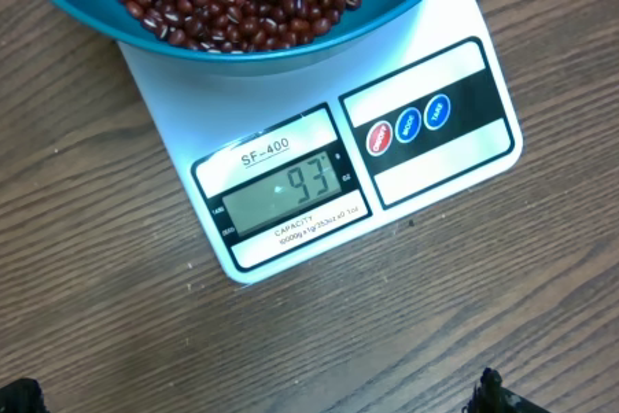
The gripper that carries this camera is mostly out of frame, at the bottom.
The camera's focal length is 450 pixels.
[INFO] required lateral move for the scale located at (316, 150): right
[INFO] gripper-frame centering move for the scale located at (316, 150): 0.024 meters right, then 0.023 meters up
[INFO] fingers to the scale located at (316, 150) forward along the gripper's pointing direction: 0.130 meters
